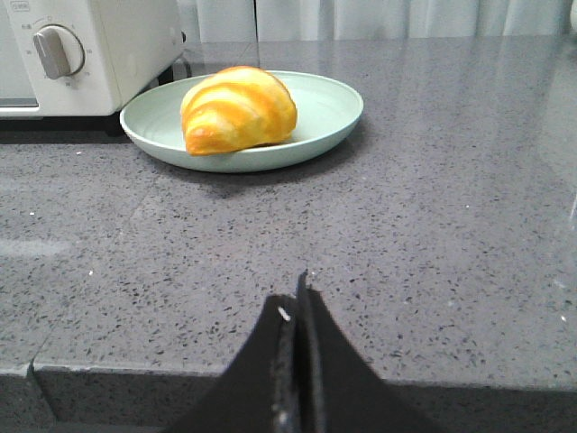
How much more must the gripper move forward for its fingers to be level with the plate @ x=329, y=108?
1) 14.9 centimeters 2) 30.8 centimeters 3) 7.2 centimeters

2

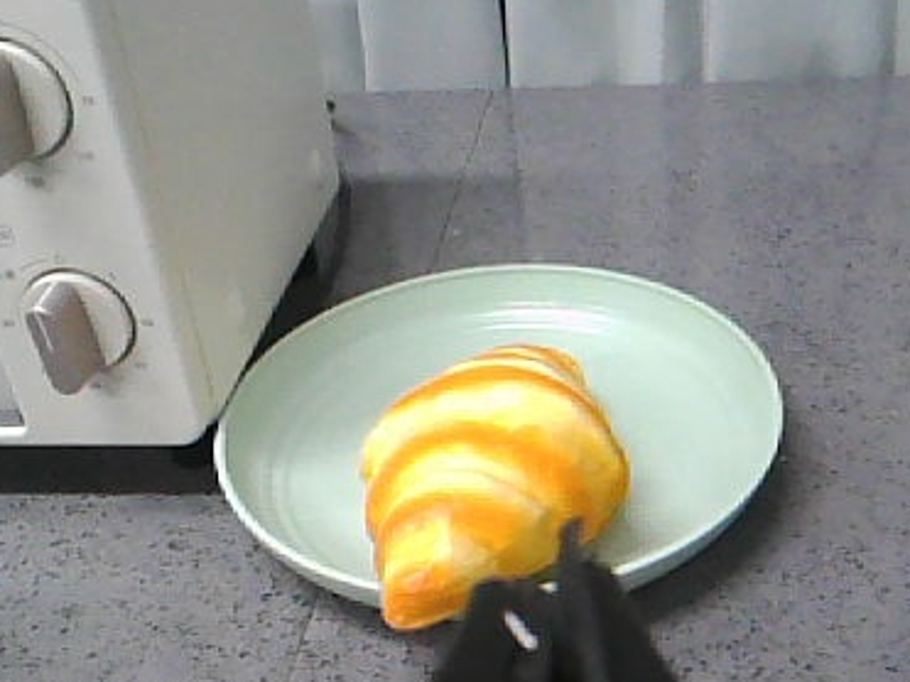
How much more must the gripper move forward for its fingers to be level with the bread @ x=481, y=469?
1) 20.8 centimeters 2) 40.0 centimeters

1

